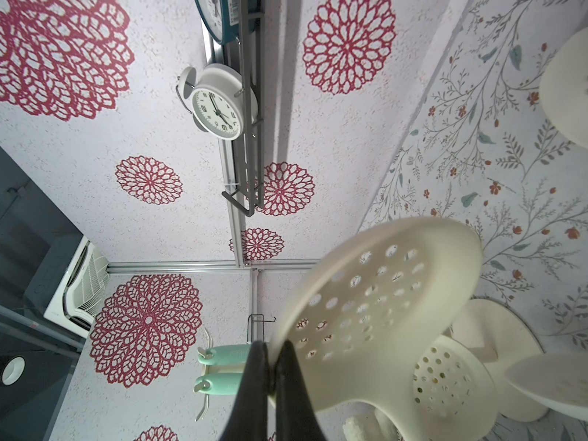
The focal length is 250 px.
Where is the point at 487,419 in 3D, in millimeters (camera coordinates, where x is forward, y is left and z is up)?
(266, -188, -183)

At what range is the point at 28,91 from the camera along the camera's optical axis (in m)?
0.437

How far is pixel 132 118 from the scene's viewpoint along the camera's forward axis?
0.510 metres

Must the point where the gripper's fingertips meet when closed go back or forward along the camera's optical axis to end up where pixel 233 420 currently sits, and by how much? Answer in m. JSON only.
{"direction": "back", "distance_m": 0.036}

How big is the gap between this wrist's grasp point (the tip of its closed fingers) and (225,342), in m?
0.868

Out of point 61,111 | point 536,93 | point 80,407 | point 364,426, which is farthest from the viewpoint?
point 80,407

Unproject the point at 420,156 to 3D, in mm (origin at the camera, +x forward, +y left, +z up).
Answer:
(534, -258, 123)

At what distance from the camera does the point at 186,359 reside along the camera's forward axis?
806 millimetres

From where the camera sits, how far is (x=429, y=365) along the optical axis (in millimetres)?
306

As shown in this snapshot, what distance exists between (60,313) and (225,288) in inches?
88.18

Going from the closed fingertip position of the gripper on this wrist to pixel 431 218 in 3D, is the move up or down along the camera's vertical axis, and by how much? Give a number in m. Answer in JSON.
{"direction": "up", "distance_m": 0.050}

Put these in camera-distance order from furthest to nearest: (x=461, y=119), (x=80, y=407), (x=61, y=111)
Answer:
(x=80, y=407), (x=61, y=111), (x=461, y=119)

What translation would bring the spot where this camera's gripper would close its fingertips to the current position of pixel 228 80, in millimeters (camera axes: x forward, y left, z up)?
(289, 99, 259)

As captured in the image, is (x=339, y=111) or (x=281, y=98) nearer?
(x=281, y=98)

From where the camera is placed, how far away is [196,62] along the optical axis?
449 mm

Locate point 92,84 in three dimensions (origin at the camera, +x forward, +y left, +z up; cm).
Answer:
(44.6, 40.0, 25.1)

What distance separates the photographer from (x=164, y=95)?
48.6cm

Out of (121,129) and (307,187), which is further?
(307,187)

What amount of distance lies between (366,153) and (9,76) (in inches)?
30.72

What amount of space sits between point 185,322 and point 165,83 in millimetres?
738

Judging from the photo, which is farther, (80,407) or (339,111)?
(80,407)

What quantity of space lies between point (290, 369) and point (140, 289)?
1052mm

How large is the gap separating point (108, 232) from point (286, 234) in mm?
614

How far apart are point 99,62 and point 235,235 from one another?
21.72 inches

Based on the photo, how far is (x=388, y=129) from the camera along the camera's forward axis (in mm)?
624

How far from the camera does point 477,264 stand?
0.425 feet

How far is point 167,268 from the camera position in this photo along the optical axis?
960 mm
